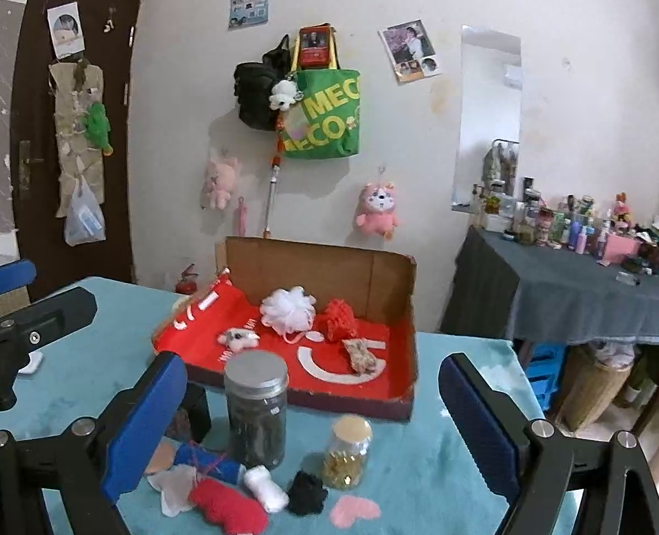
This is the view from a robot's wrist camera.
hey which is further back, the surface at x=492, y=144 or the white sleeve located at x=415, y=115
There isn't a white sleeve in this view.
By what amount is the surface at x=55, y=116 deeper than the black pom-pom located at x=306, y=493? (Unit: meters) Roughly is fine.
Roughly 0.78 meters
pink heart visible?
Yes
Is a cardboard box visible?
Yes
Locate the little gold jar and estimate the distance from the camera (meters).
x=348, y=454, 0.28 meters
